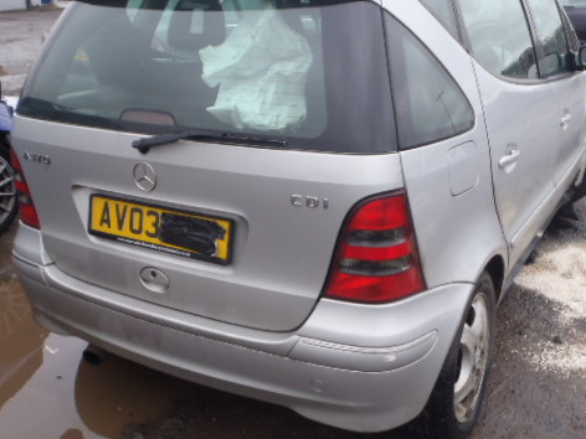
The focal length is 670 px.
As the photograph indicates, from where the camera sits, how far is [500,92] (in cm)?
264

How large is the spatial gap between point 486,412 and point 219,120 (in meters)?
1.72

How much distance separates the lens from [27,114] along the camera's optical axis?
2.52 metres

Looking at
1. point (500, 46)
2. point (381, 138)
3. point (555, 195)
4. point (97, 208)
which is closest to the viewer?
point (381, 138)

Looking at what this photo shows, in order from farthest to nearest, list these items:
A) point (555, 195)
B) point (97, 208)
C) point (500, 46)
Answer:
point (555, 195), point (500, 46), point (97, 208)

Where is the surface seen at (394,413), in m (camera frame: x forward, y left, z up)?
(2.13, -0.32, -0.62)

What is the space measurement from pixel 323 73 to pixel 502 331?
6.67ft

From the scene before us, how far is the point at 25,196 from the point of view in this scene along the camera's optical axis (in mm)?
2603

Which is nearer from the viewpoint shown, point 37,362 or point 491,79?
point 491,79

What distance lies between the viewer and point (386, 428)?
7.11ft

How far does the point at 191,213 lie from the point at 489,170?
1.11 m

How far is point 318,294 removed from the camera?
205 cm

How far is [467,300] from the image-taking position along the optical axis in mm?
2274

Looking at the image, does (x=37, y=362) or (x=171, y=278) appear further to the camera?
(x=37, y=362)

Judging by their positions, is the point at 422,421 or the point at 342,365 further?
the point at 422,421

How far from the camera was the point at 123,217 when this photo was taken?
7.51 ft

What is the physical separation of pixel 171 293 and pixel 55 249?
0.58 m

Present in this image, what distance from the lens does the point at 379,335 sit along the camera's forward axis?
201 cm

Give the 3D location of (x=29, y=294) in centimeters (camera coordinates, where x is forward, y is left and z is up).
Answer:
(269, 104, -30)

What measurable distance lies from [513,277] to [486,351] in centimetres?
51

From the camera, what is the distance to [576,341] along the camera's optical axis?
3.35 m

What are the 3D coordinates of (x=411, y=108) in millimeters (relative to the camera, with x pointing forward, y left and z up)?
(2065, -370, 346)

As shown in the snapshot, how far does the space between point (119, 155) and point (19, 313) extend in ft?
6.11
